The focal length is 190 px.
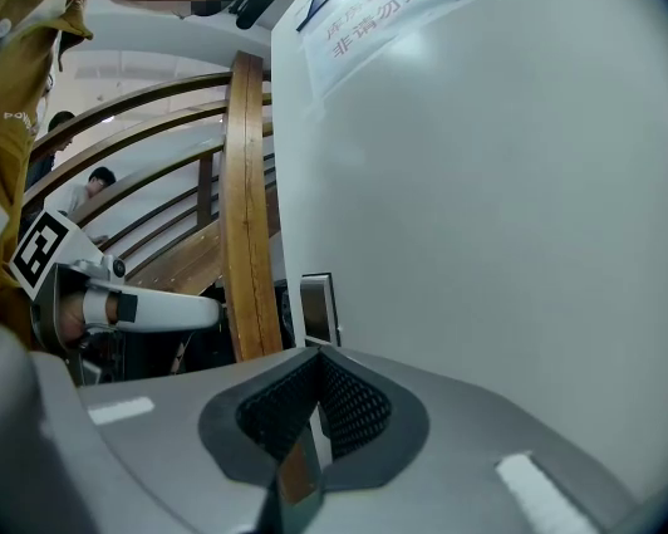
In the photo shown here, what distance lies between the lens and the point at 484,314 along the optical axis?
0.437 ft

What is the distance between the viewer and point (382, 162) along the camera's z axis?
190mm

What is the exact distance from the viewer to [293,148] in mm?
313

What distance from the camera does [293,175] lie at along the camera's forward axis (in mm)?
319

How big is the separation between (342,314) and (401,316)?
90 millimetres

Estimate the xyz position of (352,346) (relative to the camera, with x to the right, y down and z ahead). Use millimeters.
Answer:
(25, 107, 248)

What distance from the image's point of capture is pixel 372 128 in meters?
0.191

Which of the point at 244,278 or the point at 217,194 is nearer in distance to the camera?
the point at 244,278

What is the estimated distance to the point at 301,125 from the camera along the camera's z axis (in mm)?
287

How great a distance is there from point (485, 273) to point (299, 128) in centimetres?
35.6

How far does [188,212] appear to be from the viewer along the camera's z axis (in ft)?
5.103

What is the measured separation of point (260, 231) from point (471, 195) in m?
0.632

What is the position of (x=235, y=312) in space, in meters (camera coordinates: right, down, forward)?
(-0.316, 0.149, 0.560)

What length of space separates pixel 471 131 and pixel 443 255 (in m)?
0.112

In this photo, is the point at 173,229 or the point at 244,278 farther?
the point at 173,229

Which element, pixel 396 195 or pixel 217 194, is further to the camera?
pixel 217 194

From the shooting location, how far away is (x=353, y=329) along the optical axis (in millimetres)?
244
